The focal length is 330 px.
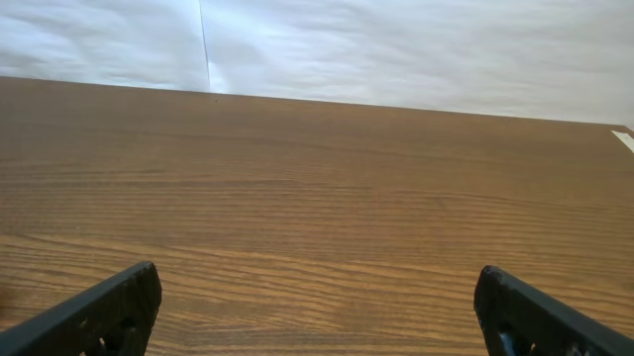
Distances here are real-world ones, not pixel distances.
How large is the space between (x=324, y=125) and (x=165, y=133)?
250 mm

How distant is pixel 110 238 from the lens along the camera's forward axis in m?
0.323

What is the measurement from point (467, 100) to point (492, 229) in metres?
0.332

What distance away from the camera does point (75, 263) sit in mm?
294

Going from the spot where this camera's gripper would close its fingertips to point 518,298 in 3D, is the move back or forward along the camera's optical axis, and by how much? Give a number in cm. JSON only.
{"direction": "back", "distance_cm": 2.1}

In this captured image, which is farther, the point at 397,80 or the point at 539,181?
the point at 397,80

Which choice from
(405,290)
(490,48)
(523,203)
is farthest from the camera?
(490,48)

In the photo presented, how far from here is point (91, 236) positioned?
0.324 m

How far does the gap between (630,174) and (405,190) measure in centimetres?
35.8

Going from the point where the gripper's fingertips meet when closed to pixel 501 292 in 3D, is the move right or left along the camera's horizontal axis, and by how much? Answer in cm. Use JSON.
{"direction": "right", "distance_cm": 4.9}

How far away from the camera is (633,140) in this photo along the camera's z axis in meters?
0.571

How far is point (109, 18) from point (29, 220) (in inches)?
15.65

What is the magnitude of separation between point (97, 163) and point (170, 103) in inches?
7.77

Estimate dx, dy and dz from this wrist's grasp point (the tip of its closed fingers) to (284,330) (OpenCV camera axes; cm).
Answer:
(-2.5, 8.7, 15.4)

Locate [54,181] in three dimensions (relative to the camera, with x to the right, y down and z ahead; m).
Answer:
(-0.315, 0.000, 0.389)

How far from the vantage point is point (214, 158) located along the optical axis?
1.469 feet

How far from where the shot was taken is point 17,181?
1.262 feet

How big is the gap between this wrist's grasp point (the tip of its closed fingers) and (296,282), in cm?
20.2

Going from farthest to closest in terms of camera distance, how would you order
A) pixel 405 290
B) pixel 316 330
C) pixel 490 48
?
1. pixel 490 48
2. pixel 405 290
3. pixel 316 330

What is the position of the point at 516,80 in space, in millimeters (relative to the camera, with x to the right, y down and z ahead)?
(360, -182, 578)

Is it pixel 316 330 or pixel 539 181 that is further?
pixel 539 181

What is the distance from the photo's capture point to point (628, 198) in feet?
1.406

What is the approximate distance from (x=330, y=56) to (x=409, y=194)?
1.006ft

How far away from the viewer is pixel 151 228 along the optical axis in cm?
33.7

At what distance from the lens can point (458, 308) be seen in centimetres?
27.9

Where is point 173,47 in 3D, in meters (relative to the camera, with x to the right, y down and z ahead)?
(-0.256, -0.242, 0.582)

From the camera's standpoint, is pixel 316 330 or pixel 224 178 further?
pixel 224 178
